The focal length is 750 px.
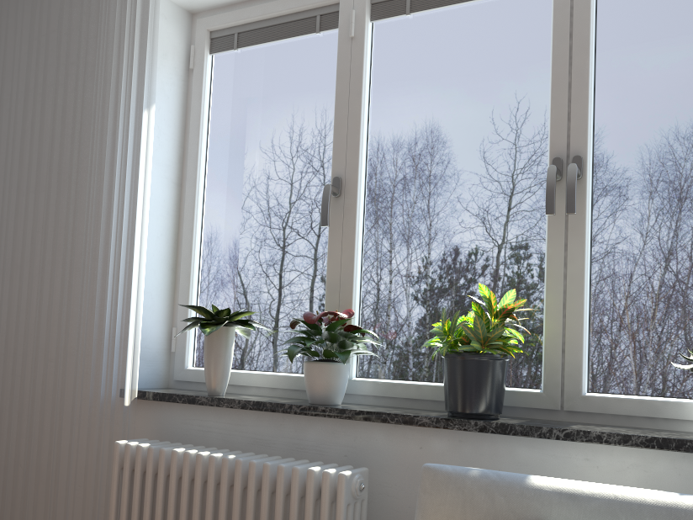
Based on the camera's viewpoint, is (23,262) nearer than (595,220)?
No

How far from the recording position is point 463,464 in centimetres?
204

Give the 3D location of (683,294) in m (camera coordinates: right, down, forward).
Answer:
(0.93, 0.10, 2.08)

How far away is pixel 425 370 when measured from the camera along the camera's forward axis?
2409mm

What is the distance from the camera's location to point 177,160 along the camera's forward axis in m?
2.97

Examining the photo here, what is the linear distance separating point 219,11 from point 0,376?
1694 mm

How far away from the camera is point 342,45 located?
2688 mm

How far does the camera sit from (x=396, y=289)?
2500 mm

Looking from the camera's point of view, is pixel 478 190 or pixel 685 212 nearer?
pixel 685 212

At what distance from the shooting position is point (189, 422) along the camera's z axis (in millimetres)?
2525

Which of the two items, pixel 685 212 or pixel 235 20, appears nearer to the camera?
pixel 685 212

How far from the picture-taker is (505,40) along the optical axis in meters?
2.43

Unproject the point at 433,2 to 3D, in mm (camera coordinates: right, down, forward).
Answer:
(292, -862, 2560)

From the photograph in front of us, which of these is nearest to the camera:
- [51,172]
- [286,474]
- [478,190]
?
[286,474]

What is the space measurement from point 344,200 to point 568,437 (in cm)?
112

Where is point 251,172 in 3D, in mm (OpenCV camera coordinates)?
(-365, -331, 2862)

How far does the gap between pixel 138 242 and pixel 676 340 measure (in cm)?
176

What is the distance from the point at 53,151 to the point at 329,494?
5.84 feet

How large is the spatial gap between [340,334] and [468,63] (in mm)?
981

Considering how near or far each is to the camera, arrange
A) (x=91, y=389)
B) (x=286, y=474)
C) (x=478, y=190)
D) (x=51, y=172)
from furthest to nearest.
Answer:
(x=51, y=172) > (x=91, y=389) > (x=478, y=190) > (x=286, y=474)

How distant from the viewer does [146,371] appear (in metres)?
2.78

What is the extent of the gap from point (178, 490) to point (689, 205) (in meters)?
1.72

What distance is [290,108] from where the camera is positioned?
2.81 meters
